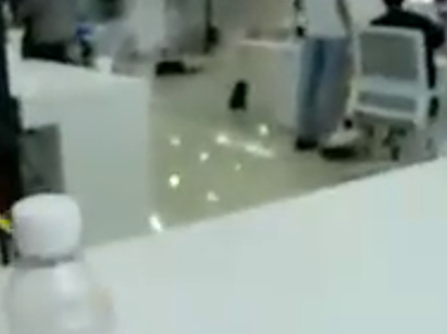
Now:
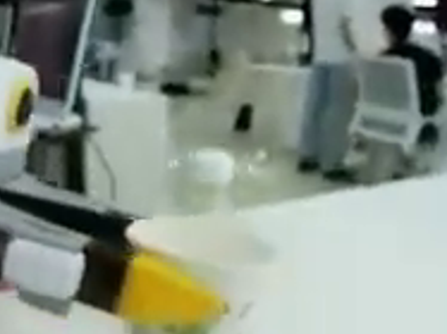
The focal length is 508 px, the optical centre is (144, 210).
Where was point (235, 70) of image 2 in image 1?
[229, 47]
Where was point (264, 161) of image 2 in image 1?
[266, 138]
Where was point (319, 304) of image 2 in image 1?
out of view
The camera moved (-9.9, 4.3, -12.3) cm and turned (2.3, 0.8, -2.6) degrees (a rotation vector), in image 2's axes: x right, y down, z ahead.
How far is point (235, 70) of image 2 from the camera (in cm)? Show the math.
Same point in image 1: (229, 47)
Lens distortion: too large to triangulate
Estimated depth: about 506.5 cm
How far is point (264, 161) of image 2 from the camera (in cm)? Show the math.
Same point in image 1: (266, 138)
Lens distortion: small
Corrected for the turn = (266, 138) rotated by (-2.3, -0.8, 2.6) degrees = (261, 164)
Disparity in x = 261 - 264 = -3 px, too small to triangulate
Estimated depth: about 416.7 cm
